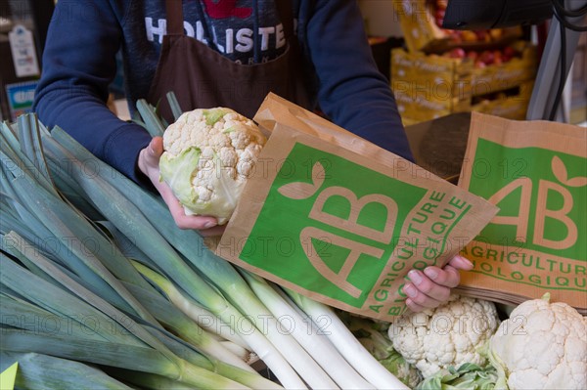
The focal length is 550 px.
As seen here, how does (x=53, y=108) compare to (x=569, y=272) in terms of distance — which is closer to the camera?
(x=569, y=272)

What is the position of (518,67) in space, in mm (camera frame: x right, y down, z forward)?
(1485, -841, 3641)

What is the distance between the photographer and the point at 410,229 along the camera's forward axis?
826 millimetres

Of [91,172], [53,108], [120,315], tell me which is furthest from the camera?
[53,108]

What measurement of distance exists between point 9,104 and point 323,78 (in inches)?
75.4

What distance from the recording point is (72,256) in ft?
2.71

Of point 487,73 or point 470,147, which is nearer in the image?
point 470,147

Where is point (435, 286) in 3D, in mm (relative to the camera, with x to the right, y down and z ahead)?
(225, 145, 869)

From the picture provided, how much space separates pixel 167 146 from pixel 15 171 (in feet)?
0.78

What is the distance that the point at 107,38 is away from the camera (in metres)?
1.25

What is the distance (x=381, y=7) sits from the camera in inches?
156

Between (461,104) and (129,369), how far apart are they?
318 cm

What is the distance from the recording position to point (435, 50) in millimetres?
3615

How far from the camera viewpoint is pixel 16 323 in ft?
2.41

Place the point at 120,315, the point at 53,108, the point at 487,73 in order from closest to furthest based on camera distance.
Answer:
the point at 120,315
the point at 53,108
the point at 487,73

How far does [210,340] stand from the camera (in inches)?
35.3

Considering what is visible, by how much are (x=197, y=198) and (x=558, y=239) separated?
26.2 inches

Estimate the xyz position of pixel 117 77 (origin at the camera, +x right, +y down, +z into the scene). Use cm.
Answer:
(-91, -61, 286)

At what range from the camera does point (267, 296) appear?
0.94m

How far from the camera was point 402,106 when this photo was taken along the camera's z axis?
3867 millimetres

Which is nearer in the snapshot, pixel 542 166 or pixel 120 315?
pixel 120 315

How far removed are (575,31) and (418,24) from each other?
2.11 meters

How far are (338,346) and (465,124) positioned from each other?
118cm
